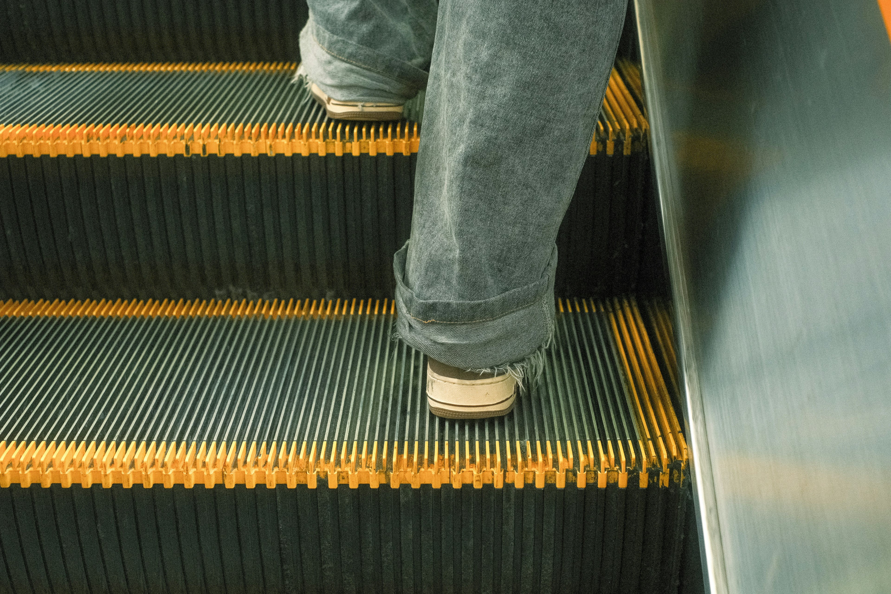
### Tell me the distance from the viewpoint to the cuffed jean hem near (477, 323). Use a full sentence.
The cuffed jean hem near (477, 323) is at a depth of 44.3 inches.

